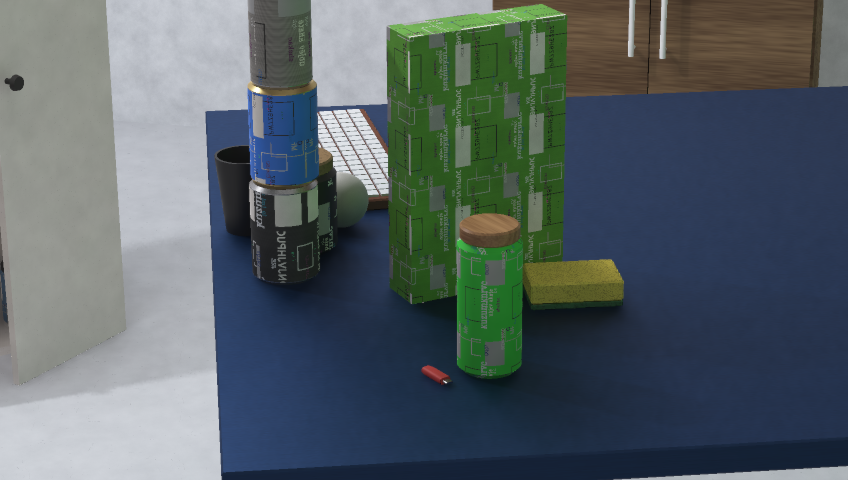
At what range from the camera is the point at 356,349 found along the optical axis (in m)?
2.108

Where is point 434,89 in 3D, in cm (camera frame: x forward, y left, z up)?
(214.2, -1.1, 15.5)

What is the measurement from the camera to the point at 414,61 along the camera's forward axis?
2.121 meters

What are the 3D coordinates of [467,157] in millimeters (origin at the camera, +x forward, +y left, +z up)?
(2187, -46, 87)

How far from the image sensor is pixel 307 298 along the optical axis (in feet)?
7.327

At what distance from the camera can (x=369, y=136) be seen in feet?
8.839

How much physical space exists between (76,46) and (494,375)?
1771 millimetres

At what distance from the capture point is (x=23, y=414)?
354.4 centimetres

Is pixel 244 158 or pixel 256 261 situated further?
pixel 244 158

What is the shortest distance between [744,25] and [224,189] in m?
1.749

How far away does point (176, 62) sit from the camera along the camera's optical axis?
4.971 meters

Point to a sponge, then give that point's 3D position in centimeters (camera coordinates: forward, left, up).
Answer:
(572, 284), at (219.3, -15.6, -4.7)

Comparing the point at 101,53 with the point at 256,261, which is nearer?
the point at 256,261

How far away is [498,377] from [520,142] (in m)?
0.295

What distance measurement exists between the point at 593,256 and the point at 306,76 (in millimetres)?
395

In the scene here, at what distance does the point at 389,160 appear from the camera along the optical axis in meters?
2.203

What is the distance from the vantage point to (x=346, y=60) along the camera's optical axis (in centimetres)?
486.0

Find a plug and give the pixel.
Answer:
(436, 375)

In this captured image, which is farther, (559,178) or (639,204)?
(639,204)
